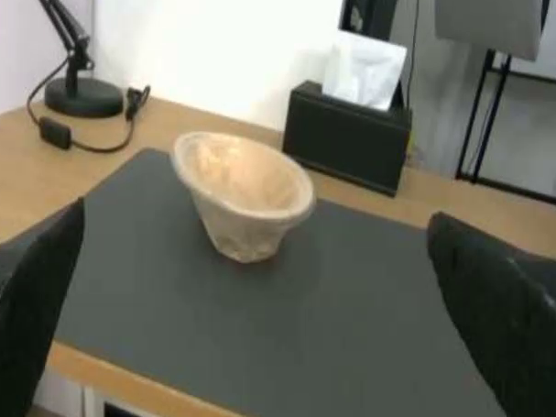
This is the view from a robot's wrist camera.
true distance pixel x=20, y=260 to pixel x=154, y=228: 427 mm
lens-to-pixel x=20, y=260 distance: 90 mm
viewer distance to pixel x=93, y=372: 334 mm
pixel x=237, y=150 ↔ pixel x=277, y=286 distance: 172 mm
